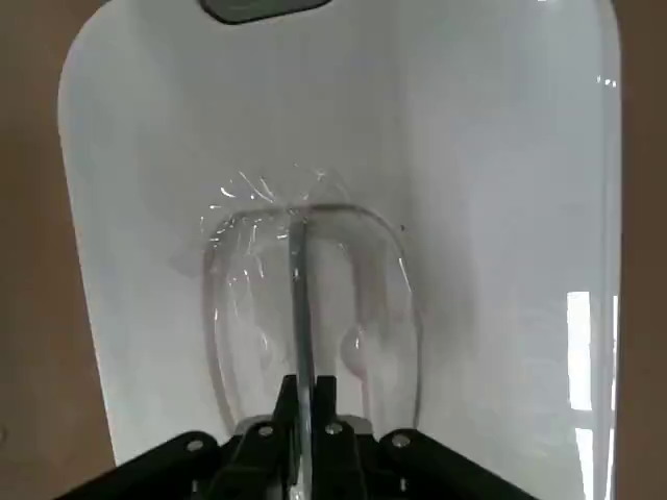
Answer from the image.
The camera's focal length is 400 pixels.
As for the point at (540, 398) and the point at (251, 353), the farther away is the point at (251, 353).
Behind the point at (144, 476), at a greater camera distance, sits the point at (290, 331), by 81 mm.
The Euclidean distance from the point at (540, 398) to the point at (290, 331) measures 100 mm.
